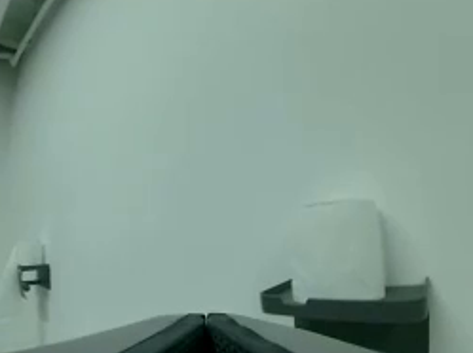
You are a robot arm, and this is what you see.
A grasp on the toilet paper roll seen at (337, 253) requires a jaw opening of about 9.3 cm.
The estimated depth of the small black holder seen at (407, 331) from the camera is 26.5 cm.
